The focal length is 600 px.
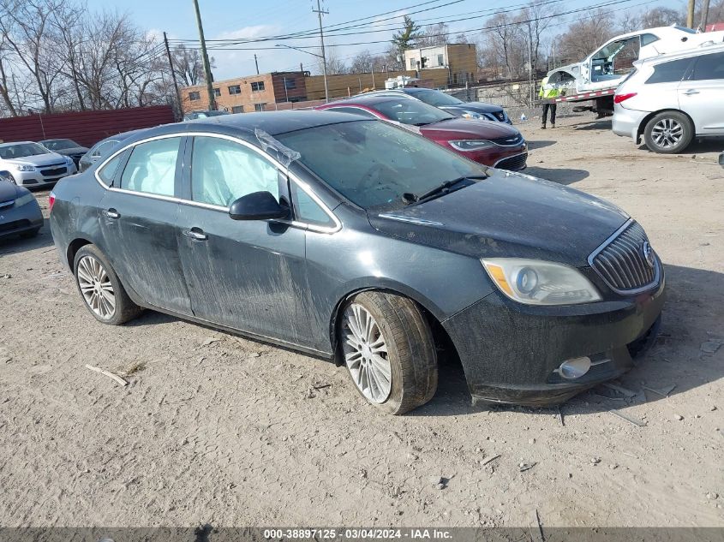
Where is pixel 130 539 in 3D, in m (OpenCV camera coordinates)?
(-1.03, 1.19, 2.65)

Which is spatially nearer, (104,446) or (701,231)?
(104,446)

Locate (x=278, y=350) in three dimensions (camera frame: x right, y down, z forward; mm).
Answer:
(-606, 575, 4316)

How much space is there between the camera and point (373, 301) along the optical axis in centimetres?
315

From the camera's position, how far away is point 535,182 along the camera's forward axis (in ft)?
13.4

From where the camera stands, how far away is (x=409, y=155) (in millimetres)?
4125

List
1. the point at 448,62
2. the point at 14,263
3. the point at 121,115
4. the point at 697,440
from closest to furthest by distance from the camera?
the point at 697,440 → the point at 14,263 → the point at 121,115 → the point at 448,62

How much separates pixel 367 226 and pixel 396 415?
41.8 inches

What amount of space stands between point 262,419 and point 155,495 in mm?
733

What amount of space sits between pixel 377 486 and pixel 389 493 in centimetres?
8

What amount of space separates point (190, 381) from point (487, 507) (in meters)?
2.23

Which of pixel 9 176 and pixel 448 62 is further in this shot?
pixel 448 62

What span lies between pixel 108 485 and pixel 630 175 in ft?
29.0

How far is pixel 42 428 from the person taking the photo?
11.9ft

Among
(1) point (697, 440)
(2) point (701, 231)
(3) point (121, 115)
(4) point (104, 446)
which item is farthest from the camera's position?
(3) point (121, 115)

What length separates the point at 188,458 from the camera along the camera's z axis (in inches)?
125

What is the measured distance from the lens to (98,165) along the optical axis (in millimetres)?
4988

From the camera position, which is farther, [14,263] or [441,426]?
[14,263]

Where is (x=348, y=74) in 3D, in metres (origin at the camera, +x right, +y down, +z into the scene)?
(-1.56, -22.37, 68.19)

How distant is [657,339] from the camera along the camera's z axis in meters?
3.77

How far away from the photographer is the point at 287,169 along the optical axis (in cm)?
357

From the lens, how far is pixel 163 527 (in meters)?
2.70

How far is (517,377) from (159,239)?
263cm
